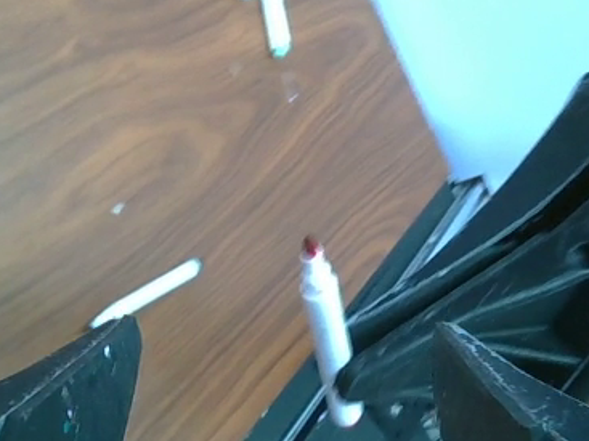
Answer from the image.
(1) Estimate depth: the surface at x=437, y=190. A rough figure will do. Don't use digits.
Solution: six hundred ninety-one millimetres
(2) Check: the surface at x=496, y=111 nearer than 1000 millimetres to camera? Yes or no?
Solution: yes
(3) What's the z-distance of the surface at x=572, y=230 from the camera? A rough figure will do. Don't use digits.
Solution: one hundred seventy-nine millimetres
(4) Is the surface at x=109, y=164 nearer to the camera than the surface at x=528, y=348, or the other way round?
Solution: the surface at x=528, y=348
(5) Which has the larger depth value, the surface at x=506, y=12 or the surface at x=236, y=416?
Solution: the surface at x=506, y=12
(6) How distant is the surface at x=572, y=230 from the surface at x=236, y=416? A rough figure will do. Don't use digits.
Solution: two hundred sixty-nine millimetres
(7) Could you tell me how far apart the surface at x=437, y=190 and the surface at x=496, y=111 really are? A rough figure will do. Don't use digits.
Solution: one hundred thirty-two millimetres
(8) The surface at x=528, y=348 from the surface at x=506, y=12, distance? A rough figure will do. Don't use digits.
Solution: five hundred eighty-three millimetres
